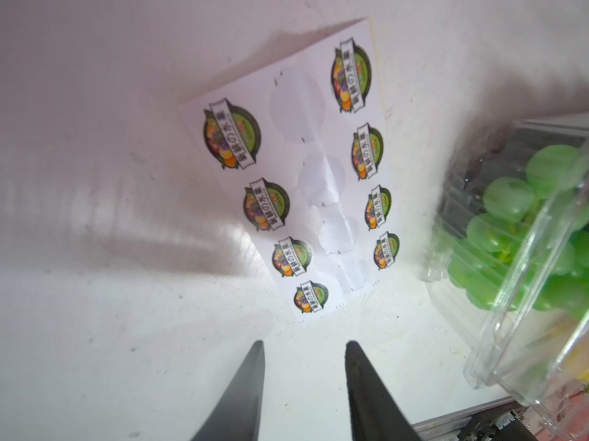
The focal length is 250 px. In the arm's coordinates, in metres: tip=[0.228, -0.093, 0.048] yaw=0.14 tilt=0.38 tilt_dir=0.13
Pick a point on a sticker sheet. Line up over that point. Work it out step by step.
Sticker sheet: at (287, 132)
Going straight down, the gripper lands at: (278, 289)
Error right in the image ≈ 0.007 m
Error up in the image ≈ 0.072 m
Image right, in the arm's axes = (cos(yaw), sin(yaw)) = (cos(0.14), sin(0.14)) = (0.990, 0.140)
Image up, in the arm's axes = (-sin(yaw), cos(yaw)) = (-0.140, 0.990)
Move = error right × image right + error up × image up = 0.007 × (0.990, 0.140) + 0.072 × (-0.140, 0.990) = (-0.003, 0.072) m
New position = tip + move = (0.228, -0.093) + (-0.003, 0.072) = (0.225, -0.021) m
Length of the move = √((-0.003)² + 0.072²) = 0.072 m
Already lined up (within 0.02 m)? 0.072 ≥ 0.02, so no
